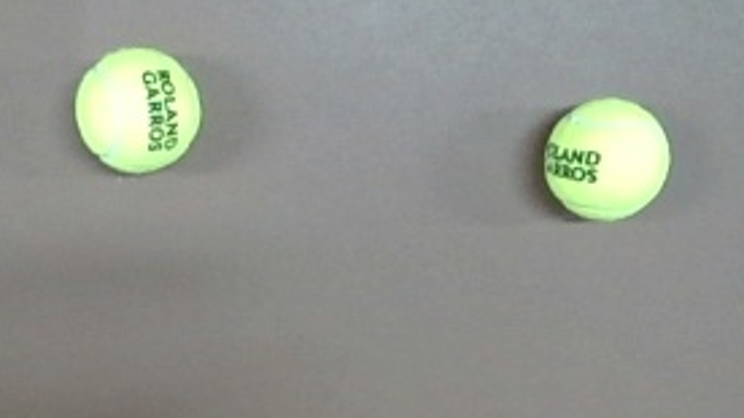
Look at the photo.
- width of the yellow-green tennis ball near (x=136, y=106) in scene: 68 millimeters
